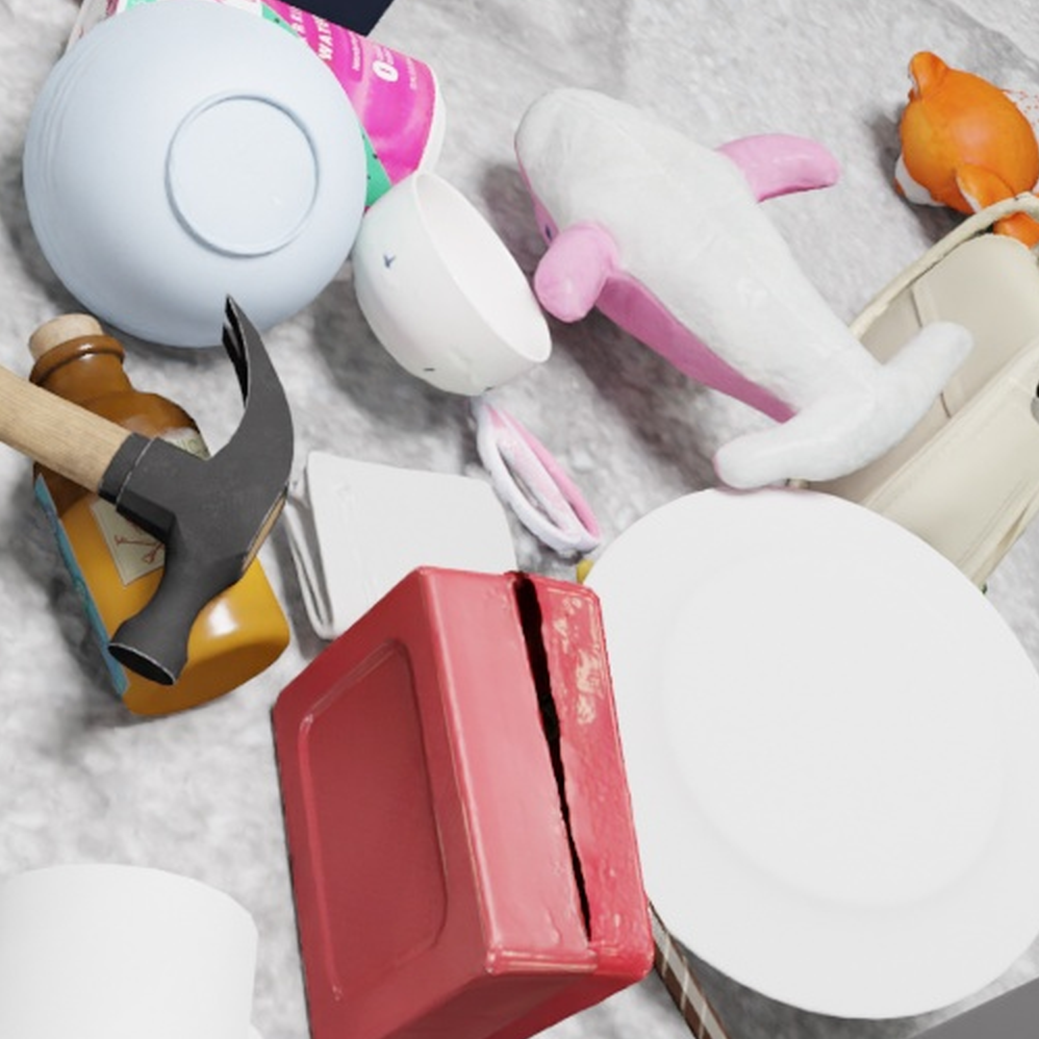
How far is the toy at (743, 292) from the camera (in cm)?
95.8
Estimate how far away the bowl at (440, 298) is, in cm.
86.8
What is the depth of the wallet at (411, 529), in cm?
82.0
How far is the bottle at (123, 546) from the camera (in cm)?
73.7
